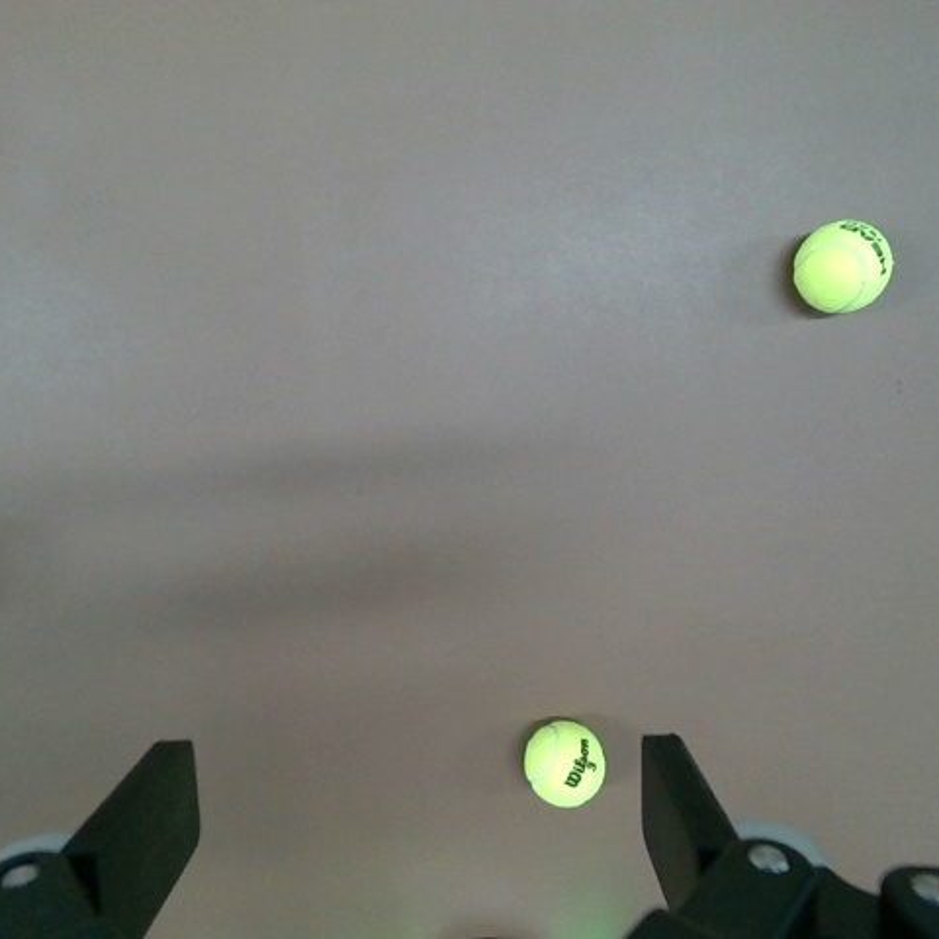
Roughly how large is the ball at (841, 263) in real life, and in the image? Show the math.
True span ≈ 6.3 cm
Edges: (823, 228), (862, 305)
Span in the image = √((862 - 823)² + (305 - 228)²) = 86 px
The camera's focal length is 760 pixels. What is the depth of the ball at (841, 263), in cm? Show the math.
Distance = focal length · true span / span in the image = 760 · 6.3 / 86 = 55.7 cm
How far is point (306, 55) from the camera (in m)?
0.578
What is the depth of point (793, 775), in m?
0.674
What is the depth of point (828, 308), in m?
0.564
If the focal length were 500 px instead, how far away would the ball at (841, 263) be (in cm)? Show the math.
Distance = focal length · true span / span in the image = 500 · 6.3 / 86 = 36.6 cm
